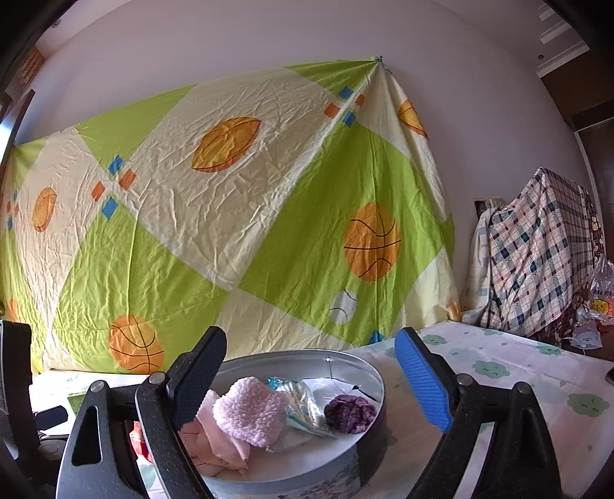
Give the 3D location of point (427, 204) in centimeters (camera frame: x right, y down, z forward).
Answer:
(26.7, -13.6, 47.7)

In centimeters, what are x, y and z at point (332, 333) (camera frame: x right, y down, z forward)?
(4.7, 14.3, 47.5)

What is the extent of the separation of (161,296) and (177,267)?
6.7 centimetres

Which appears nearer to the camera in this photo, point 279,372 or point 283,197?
point 279,372

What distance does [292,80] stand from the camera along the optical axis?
0.44 metres

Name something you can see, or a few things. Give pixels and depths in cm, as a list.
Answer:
- fluffy pink sock [249, 415]: 19.2 cm
- purple scrunchie [349, 412]: 21.8 cm
- cotton swab packet [303, 398]: 23.8 cm
- round metal tin [368, 369]: 26.9 cm

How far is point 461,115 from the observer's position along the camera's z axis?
56.2cm

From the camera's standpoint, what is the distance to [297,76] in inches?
17.55

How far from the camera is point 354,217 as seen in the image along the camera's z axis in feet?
1.58

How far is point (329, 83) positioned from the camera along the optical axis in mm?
462

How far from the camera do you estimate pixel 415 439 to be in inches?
7.11

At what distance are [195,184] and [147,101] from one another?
300 mm

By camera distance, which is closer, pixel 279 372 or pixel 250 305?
pixel 279 372

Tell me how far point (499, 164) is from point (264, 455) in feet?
3.37

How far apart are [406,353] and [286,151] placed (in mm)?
449

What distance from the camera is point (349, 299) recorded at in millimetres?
477

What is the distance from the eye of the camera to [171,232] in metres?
0.39
